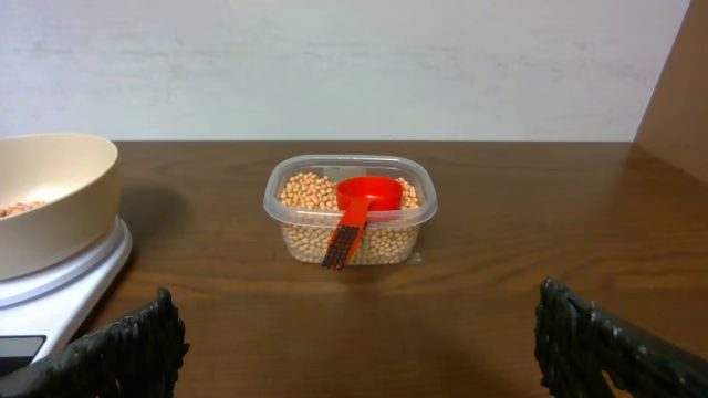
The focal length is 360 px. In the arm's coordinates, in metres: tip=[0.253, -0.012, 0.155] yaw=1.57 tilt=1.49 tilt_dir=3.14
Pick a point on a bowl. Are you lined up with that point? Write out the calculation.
Bowl: at (58, 166)
Where the gripper would land, going straight down: below the picture
Error right in the picture ~ -0.293 m
Error up in the picture ~ 0.259 m
Picture right, in the arm's axes = (cos(yaw), sin(yaw)) = (cos(1.57), sin(1.57)) = (0.001, 1.000)
Picture up, in the arm's axes = (-sin(yaw), cos(yaw)) = (-1.000, 0.001)
Move = error right * picture right + error up * picture up = -0.293 * (0.001, 1.000) + 0.259 * (-1.000, 0.001) = (-0.259, -0.293) m
Target = tip + move = (0.253, -0.012) + (-0.259, -0.293) = (-0.006, -0.305) m
Length of the move = sqrt((-0.259)**2 + (-0.293)**2) = 0.391 m
Lined up (within 0.02 m)? 0.391 >= 0.02, so no
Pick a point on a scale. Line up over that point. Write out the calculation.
Scale: at (50, 297)
Where the gripper would land, going straight down: below the picture
Error right in the picture ~ -0.231 m
Error up in the picture ~ 0.136 m
Picture right, in the arm's axes = (cos(yaw), sin(yaw)) = (cos(1.57), sin(1.57)) = (0.001, 1.000)
Picture up, in the arm's axes = (-sin(yaw), cos(yaw)) = (-1.000, 0.001)
Move = error right * picture right + error up * picture up = -0.231 * (0.001, 1.000) + 0.136 * (-1.000, 0.001) = (-0.136, -0.231) m
Target = tip + move = (0.253, -0.012) + (-0.136, -0.231) = (0.117, -0.243) m
Length of the move = sqrt((-0.136)**2 + (-0.231)**2) = 0.268 m
Lined up already (within 0.02 m)? 0.268 >= 0.02, so no
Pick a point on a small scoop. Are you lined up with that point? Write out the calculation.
Small scoop: at (367, 189)
Where the gripper would land, going straight down: below the picture
Error right in the picture ~ 0.018 m
Error up in the picture ~ 0.256 m
Picture right, in the arm's axes = (cos(yaw), sin(yaw)) = (cos(1.57), sin(1.57)) = (0.001, 1.000)
Picture up, in the arm's axes = (-sin(yaw), cos(yaw)) = (-1.000, 0.001)
Move = error right * picture right + error up * picture up = 0.018 * (0.001, 1.000) + 0.256 * (-1.000, 0.001) = (-0.256, 0.018) m
Target = tip + move = (0.253, -0.012) + (-0.256, 0.018) = (-0.003, 0.006) m
Length of the move = sqrt((-0.256)**2 + 0.018**2) = 0.257 m
Lined up (within 0.02 m)? 0.257 >= 0.02, so no
